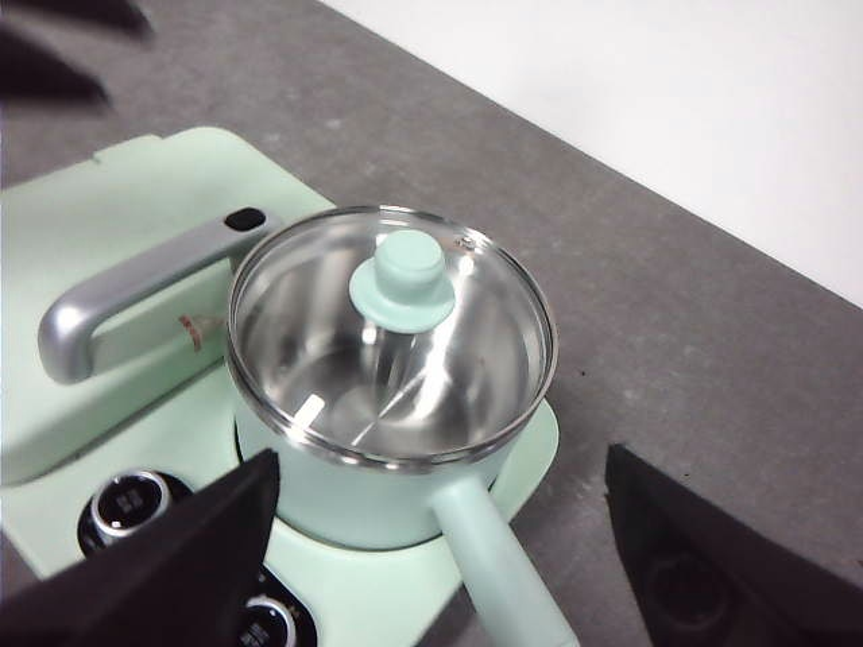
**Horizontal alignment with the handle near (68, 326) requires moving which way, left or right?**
Easy: left.

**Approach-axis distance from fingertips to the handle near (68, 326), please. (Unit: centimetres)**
Something like 16 centimetres.

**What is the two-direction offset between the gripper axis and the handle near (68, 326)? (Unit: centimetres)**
It's 17 centimetres left and 3 centimetres down in the gripper's frame.

